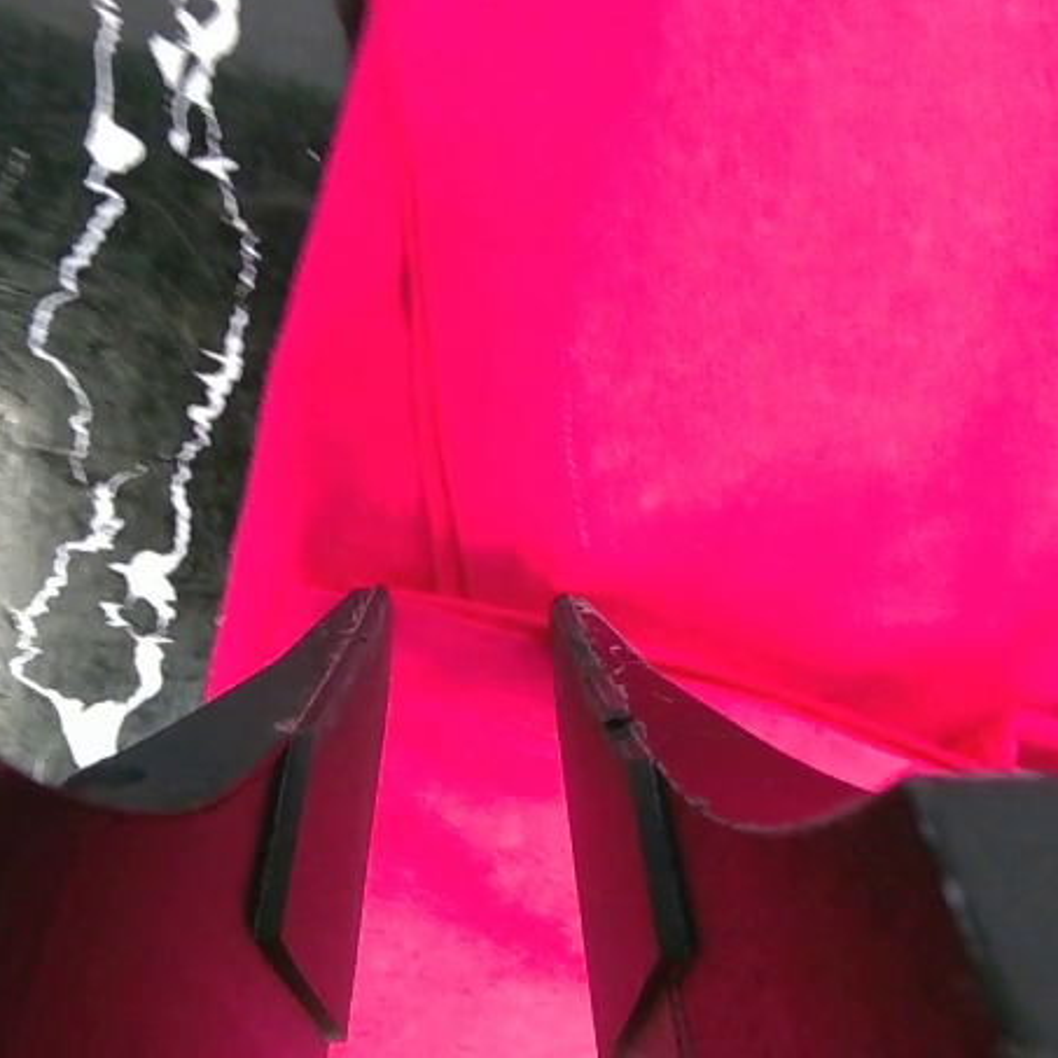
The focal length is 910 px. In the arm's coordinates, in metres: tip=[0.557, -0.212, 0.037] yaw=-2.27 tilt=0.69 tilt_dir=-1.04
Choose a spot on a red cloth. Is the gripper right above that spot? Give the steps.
Red cloth: pixel (762, 300)
Going straight down, the gripper lands at: (459, 609)
Gap right in the picture: about 0.055 m
Gap up in the picture: about 0.053 m
Picture right, in the arm's axes = (cos(yaw), sin(yaw)) = (cos(-2.27), sin(-2.27)) = (-0.644, -0.765)
Picture up, in the arm's axes = (-sin(yaw), cos(yaw)) = (0.765, -0.644)
Move = gap right * picture right + gap up * picture up = 0.055 * (-0.644, -0.765) + 0.053 * (0.765, -0.644) = (0.005, -0.076) m
Goal = tip + move = (0.557, -0.212) + (0.005, -0.076) = (0.562, -0.288) m
Distance to move = sqrt(0.005^2 + (-0.076)^2) = 0.076 m
Lined up (within 0.02 m)? 0.076 >= 0.02, so no
